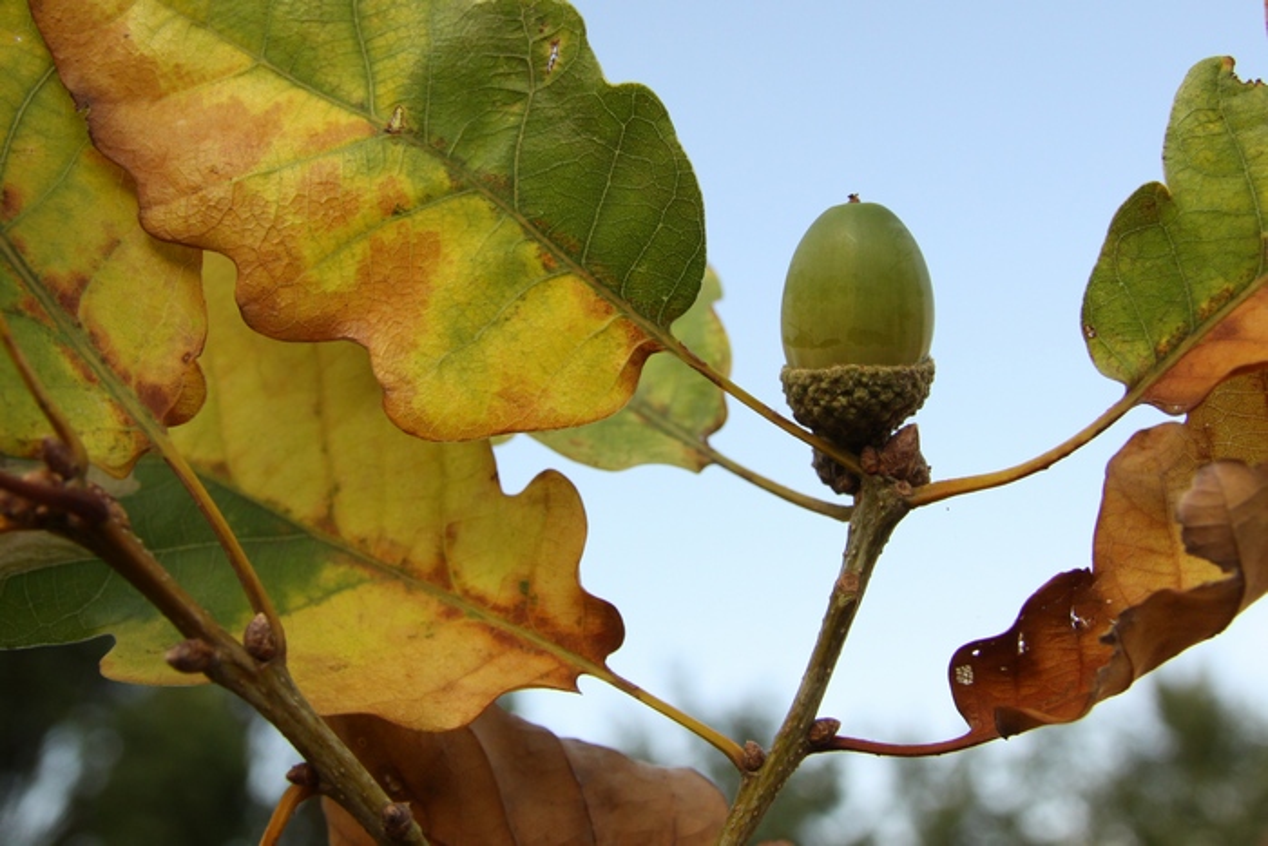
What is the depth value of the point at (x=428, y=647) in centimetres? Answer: 19.2
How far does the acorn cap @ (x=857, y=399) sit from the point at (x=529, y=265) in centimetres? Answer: 3.6
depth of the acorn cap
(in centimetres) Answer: 19.1
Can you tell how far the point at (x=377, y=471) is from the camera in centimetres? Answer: 19.8
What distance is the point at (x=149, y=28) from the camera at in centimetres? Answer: 17.5
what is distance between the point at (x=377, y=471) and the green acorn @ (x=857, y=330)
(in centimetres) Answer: 5.3
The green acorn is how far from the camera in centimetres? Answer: 19.6
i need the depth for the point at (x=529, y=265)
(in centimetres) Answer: 18.5
